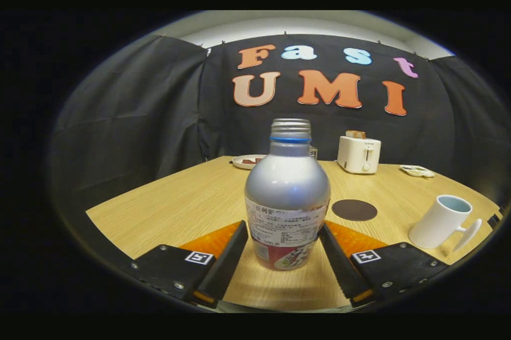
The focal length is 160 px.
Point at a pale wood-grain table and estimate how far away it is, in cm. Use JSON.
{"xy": [180, 206], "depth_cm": 30.0}
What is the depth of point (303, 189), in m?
0.11
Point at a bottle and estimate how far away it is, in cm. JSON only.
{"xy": [287, 196], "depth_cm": 10.9}
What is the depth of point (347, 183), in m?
0.47
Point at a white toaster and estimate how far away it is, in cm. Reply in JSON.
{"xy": [359, 154], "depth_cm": 52.6}
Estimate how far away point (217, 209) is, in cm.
30.8
